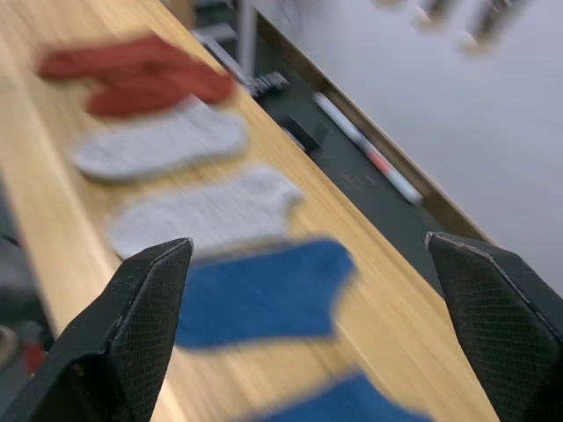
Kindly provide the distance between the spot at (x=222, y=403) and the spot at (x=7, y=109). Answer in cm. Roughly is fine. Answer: around 41 cm
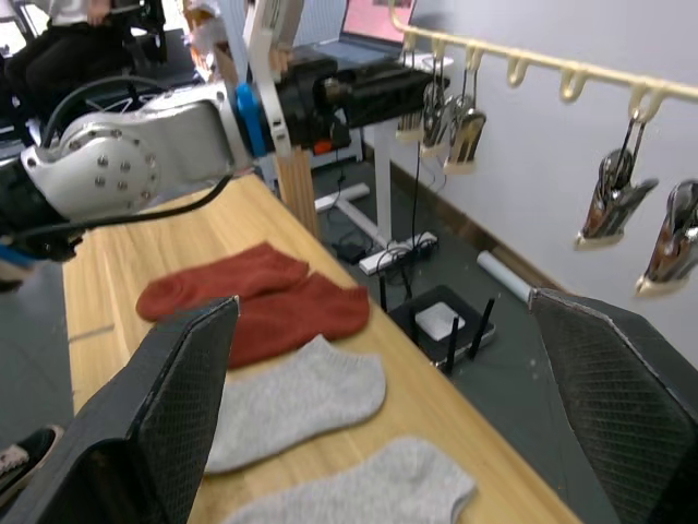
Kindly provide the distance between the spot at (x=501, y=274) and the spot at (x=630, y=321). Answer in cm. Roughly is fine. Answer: around 121 cm
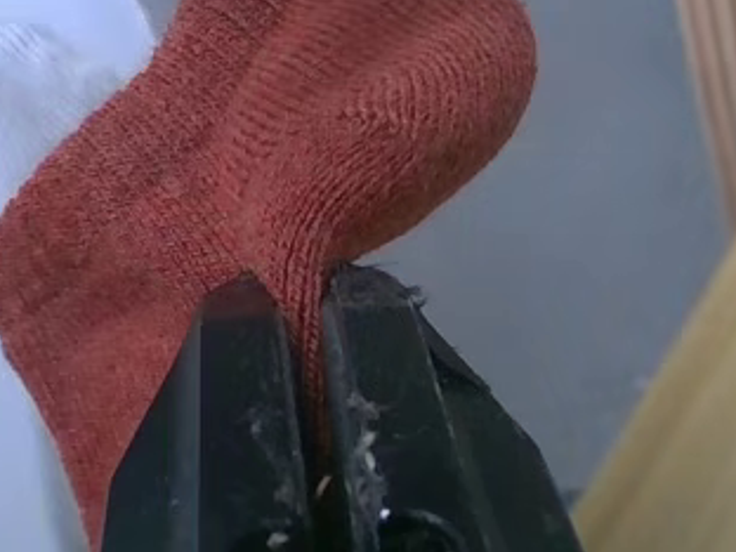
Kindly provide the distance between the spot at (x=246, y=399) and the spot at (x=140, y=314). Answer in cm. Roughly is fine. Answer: around 5 cm
